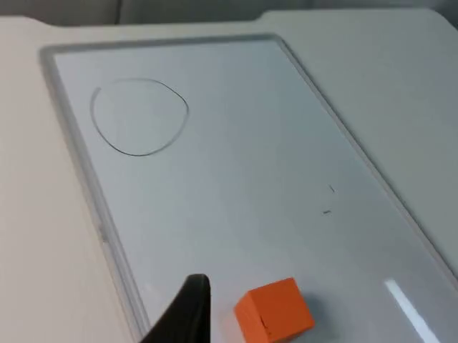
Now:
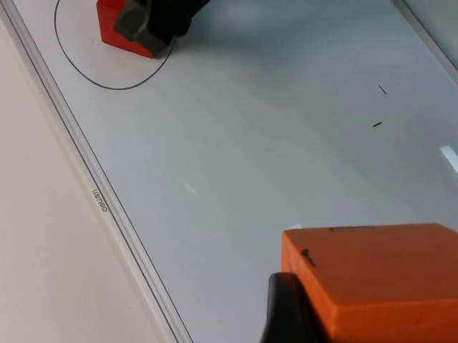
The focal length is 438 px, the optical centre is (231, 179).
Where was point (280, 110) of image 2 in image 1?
[251, 182]
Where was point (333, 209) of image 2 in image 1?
[288, 263]
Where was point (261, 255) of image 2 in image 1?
[227, 292]
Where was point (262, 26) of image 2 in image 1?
[242, 121]
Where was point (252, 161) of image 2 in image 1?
[226, 216]
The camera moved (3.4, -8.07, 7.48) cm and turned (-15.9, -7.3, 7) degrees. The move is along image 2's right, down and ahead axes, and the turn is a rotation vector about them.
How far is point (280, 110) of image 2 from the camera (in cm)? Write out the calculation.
Match in image 1: (251, 182)
Lens distortion: small
With the camera's turn undone = (251, 182) rotated by (15.9, 7.3, -7) degrees = (302, 51)
Disparity in y = 51 − 110 = -59 px
Pixels from centre = 51 − 179 = -128 px
Depth = (focal length × move down − pixels from centre × move ahead) / disparity = (438 × (-8.07) − (-128) × 7.48) / (-59) = (-3534.66 − (-957.44)) / (-59) = -2577.22 / (-59) = 43.7 cm
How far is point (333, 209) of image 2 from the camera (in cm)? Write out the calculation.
Match in image 1: (288, 263)
Lens distortion: small
With the camera's turn undone = (288, 263) rotated by (15.9, 7.3, -7) degrees = (348, 130)
Disparity in y = 130 − 209 = -79 px
Pixels from centre = 130 − 179 = -49 px
Depth = (focal length × move down − pixels from centre × move ahead) / disparity = (438 × (-8.07) − (-49) × 7.48) / (-79) = (-3534.66 − (-366.52)) / (-79) = -3168.14 / (-79) = 40.1 cm
